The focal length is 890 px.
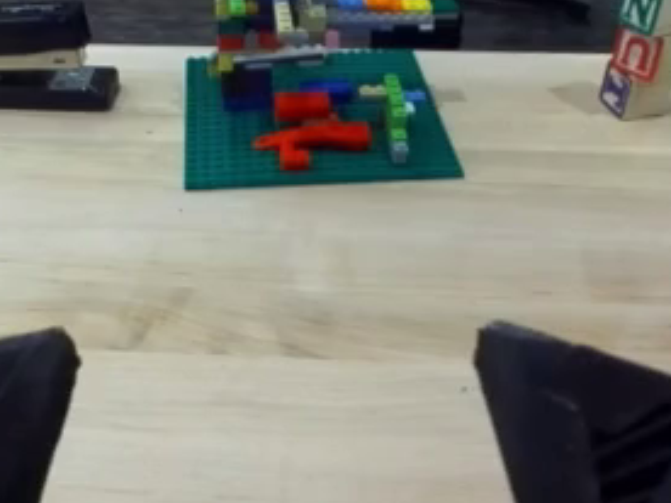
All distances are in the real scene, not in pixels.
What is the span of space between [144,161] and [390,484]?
0.265 meters

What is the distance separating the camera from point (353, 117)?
54.2 centimetres

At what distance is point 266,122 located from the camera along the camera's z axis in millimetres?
551

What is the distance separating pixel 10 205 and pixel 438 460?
0.909 ft

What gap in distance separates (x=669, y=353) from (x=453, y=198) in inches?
5.75

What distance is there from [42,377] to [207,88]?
443mm

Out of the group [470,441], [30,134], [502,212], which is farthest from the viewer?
[30,134]

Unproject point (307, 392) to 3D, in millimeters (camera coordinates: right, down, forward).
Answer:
(-12, 61, 383)

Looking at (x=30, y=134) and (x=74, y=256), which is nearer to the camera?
(x=74, y=256)

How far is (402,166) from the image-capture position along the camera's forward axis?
519 millimetres

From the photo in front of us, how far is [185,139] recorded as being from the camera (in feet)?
1.781

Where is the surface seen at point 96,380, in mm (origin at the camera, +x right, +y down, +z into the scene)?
(-106, 57, 383)

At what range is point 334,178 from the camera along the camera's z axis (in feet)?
1.668

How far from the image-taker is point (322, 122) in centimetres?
53.3

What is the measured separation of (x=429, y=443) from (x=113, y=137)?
0.293 metres

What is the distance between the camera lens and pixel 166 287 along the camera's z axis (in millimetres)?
434

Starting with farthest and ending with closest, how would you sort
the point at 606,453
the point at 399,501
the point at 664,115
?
the point at 664,115, the point at 399,501, the point at 606,453

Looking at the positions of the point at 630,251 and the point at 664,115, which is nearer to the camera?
the point at 630,251

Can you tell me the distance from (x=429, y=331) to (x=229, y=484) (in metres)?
0.124

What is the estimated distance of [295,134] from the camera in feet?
1.716

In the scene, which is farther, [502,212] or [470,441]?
[502,212]

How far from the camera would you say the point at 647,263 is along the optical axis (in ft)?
1.516

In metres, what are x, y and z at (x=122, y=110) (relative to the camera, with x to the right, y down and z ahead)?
(-0.138, -0.091, 0.569)
